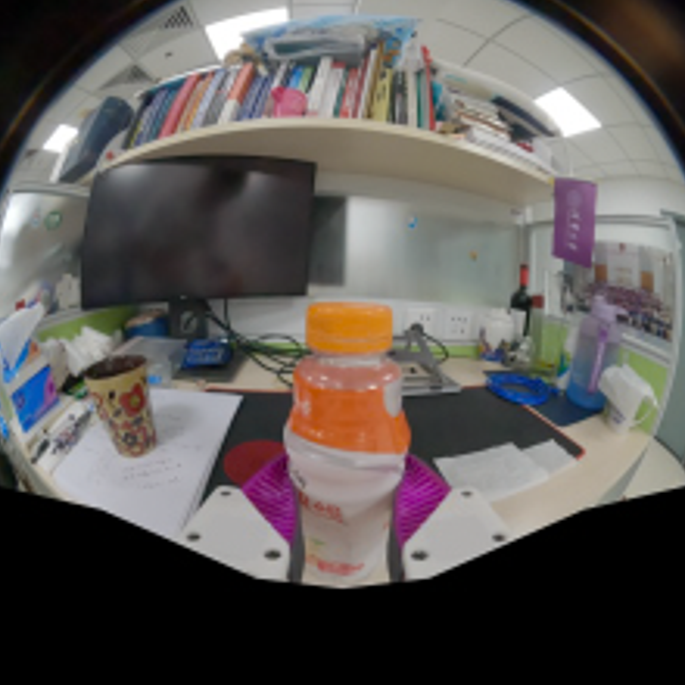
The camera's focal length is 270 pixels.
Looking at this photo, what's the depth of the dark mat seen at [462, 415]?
399 mm
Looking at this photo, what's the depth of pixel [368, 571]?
123 mm
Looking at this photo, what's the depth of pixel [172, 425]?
310 mm
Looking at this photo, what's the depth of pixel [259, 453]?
299 mm
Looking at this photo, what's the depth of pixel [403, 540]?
67 mm
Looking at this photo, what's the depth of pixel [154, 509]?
165 mm
